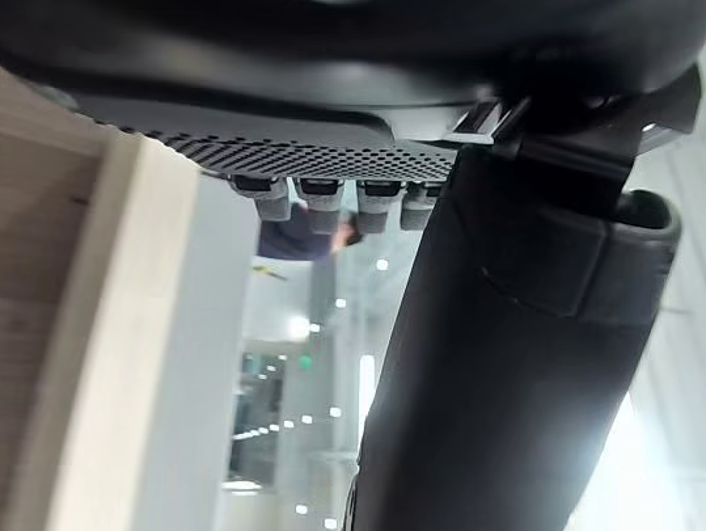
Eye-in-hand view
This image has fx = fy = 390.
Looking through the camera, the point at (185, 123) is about 6.2 centimetres away.
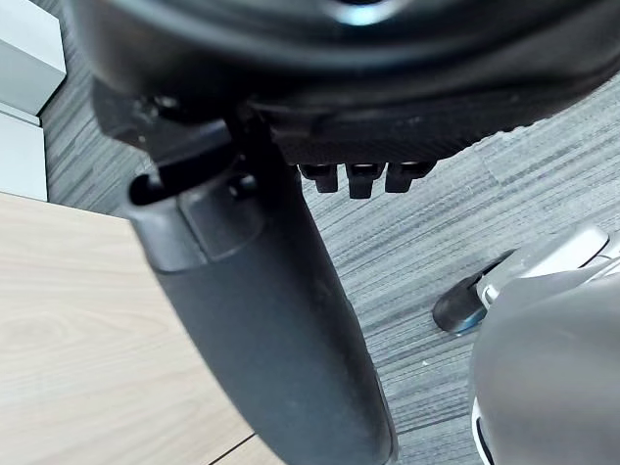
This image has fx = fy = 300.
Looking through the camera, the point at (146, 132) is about 5.3 centimetres away.
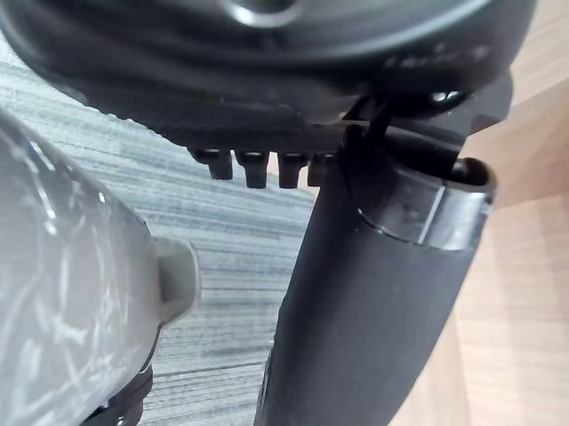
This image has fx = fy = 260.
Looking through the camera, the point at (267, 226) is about 52.7 centimetres away.
